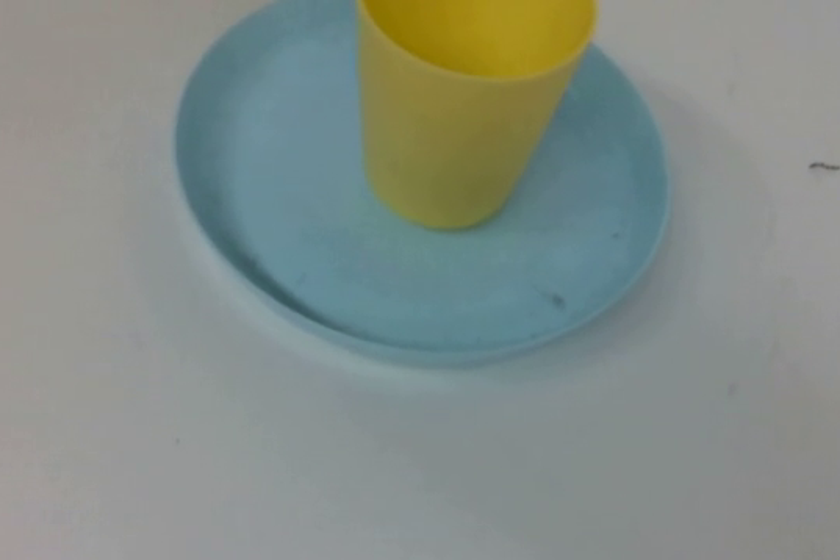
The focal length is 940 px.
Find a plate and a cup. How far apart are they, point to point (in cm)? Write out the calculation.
Plate: pixel (390, 288), depth ≈ 32.7 cm
Cup: pixel (463, 77), depth ≈ 26.0 cm
Gap across the image ≈ 5.5 cm
Depth gap = 32.7 - 26.0 = 6.7 cm
Total distance = √(gap across the image² + depth gap²) = √(5.5² + 6.7²) = 8.7 cm
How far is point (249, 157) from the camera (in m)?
0.347
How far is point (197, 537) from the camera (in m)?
0.283
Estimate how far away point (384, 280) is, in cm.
32.8
